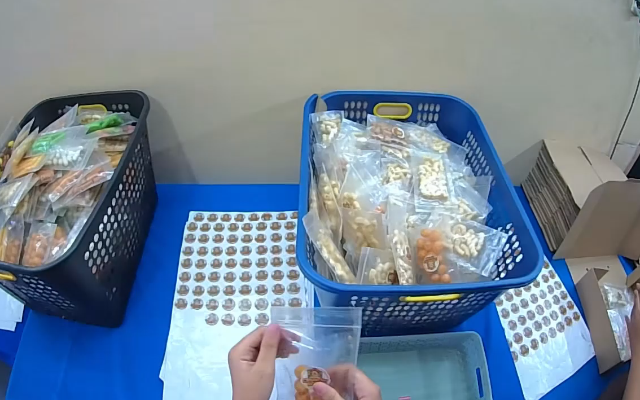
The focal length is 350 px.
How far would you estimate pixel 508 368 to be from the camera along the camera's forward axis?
2.099ft

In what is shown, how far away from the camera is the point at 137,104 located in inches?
31.29

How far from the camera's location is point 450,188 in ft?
2.43

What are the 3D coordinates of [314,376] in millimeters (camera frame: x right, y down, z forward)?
(-5, 202, 360)

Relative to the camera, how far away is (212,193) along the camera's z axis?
1043mm

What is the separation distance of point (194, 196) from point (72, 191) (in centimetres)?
43.2

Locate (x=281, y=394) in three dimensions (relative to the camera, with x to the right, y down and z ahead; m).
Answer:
(-0.044, 0.234, 0.366)

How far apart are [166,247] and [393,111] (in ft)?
2.30

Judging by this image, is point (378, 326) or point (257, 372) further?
point (378, 326)

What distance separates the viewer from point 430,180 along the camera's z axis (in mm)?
734

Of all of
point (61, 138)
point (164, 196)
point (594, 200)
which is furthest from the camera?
point (164, 196)

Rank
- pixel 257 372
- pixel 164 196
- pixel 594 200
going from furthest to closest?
pixel 164 196
pixel 594 200
pixel 257 372

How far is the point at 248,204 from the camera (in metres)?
1.02

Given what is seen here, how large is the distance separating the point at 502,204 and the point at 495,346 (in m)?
0.33

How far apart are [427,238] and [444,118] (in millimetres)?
392

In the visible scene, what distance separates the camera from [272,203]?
1.03 meters

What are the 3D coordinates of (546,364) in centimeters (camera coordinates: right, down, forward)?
(58.6, 43.7, 68.3)

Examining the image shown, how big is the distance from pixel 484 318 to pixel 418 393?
255mm

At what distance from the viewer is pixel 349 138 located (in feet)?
2.67

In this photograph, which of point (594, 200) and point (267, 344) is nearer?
point (267, 344)

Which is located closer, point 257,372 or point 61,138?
point 257,372

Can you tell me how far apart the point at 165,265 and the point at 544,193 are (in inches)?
46.89

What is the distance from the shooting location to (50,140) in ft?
2.10
